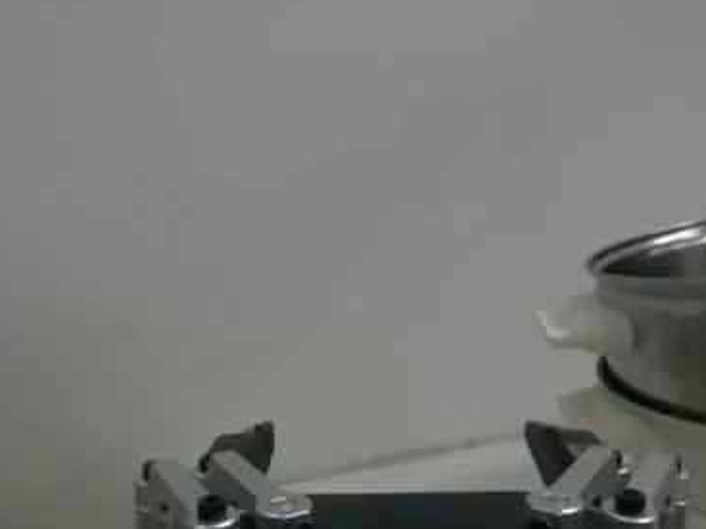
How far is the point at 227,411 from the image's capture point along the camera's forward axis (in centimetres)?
70.6

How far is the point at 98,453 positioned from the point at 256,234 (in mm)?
309

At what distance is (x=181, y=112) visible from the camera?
667 mm

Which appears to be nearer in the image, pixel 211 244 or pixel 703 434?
pixel 703 434

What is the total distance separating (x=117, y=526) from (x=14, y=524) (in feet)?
0.394

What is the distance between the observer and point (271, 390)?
70.2 cm

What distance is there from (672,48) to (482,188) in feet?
0.796

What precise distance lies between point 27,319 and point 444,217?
468 millimetres

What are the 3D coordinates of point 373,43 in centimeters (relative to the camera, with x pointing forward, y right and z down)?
(65.6, 2.1, -22.7)

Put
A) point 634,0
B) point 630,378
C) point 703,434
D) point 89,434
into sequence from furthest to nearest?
point 89,434 > point 634,0 > point 630,378 > point 703,434

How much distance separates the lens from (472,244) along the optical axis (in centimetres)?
68.0

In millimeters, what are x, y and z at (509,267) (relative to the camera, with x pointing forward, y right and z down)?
(682, 170, 4)

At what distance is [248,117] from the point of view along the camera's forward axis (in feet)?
2.188

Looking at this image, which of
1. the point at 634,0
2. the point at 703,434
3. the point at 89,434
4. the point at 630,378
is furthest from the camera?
the point at 89,434

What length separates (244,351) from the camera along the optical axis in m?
0.697

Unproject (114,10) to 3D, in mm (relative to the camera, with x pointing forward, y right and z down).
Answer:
(656, -244, -259)

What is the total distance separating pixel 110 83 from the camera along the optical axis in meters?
0.665

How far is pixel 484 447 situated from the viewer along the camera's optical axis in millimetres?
693

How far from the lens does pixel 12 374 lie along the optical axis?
70.3 centimetres

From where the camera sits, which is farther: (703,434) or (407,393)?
(407,393)

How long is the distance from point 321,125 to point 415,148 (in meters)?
0.102

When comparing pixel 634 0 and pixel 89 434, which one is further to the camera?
pixel 89 434

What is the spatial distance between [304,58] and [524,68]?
0.751ft
